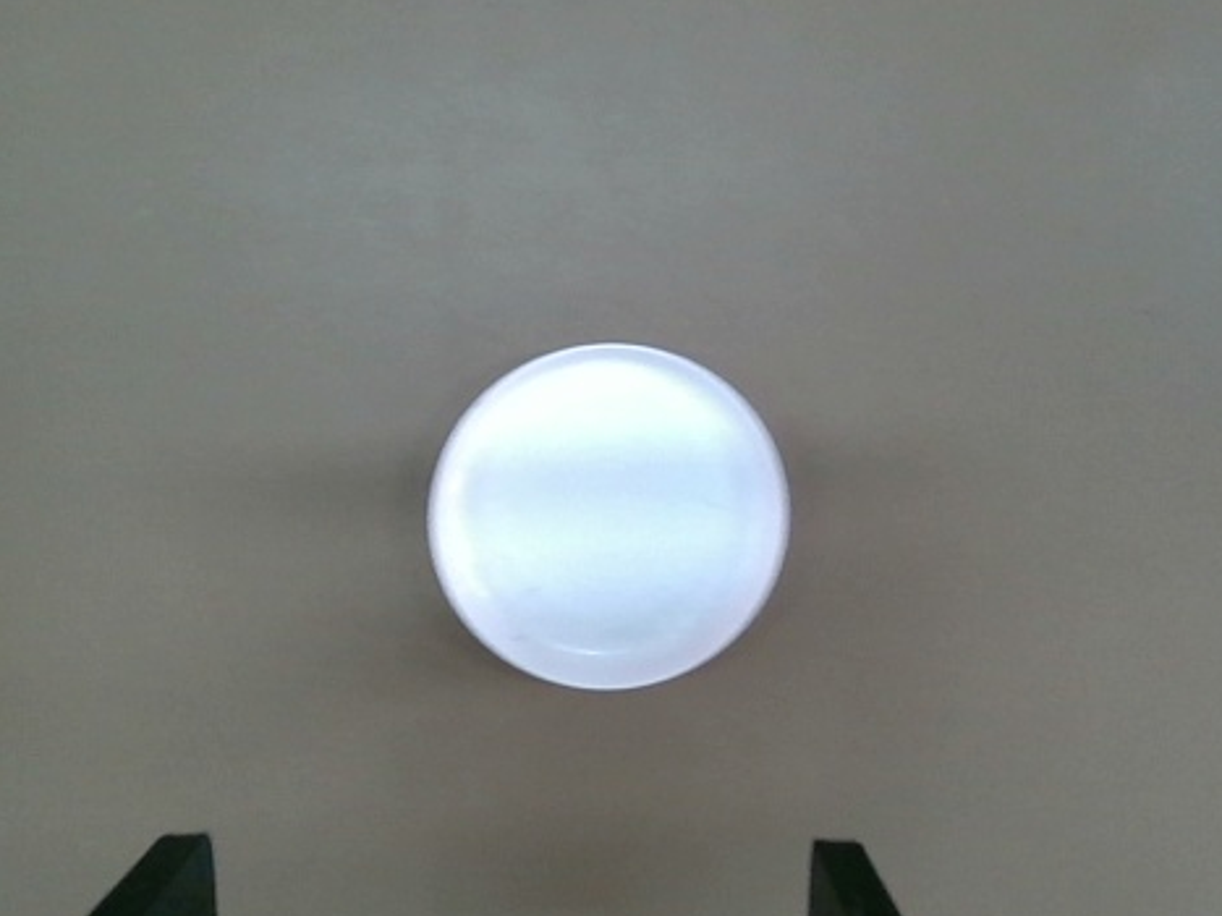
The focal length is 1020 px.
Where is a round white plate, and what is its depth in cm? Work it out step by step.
Pixel: (611, 485)
Endpoints: (430, 516), (786, 516)
Apparent span = 786 − 430 = 356 px
True span ≈ 18.5 cm
Depth = focal length × true span ÷ apparent span = 1020 × 18.5 ÷ 356 = 53.0 cm
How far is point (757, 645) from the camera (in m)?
0.561
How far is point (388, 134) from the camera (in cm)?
50.3
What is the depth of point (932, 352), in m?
0.536
